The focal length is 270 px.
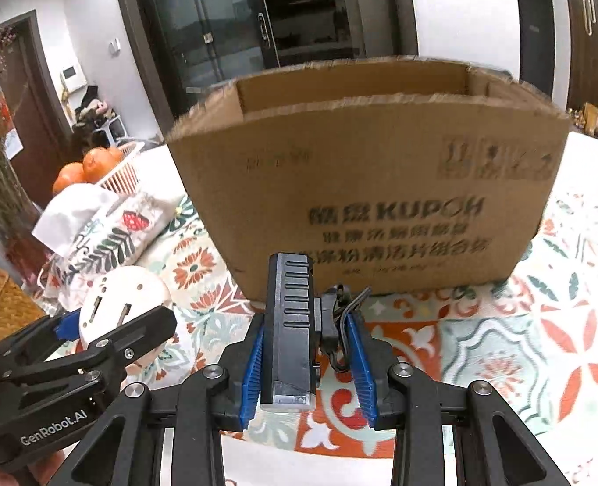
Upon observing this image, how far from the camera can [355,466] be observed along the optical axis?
0.388ft

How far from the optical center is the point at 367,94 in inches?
8.67

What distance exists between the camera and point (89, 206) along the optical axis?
26.4 cm

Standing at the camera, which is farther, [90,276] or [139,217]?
[139,217]

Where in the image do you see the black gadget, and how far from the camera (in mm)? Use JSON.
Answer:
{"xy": [288, 329], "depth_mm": 99}

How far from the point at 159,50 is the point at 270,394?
189.8 cm

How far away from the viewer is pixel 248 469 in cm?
12.6

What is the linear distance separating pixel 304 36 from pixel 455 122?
344.1 centimetres

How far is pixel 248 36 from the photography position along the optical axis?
1.140 m

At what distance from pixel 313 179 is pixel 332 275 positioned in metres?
0.079

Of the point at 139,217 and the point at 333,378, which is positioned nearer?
the point at 333,378

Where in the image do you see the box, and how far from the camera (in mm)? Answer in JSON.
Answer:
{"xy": [367, 194], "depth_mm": 135}

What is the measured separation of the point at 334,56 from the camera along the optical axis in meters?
2.584

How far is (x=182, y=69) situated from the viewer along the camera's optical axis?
131.0 centimetres

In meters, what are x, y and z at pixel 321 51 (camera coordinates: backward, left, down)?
(-2.563, -0.240, -2.236)

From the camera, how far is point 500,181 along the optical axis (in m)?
0.117

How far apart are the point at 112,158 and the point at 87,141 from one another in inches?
62.23

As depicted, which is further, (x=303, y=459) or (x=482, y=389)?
(x=303, y=459)

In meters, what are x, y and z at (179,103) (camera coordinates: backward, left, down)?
(-1.484, 0.786, -0.920)
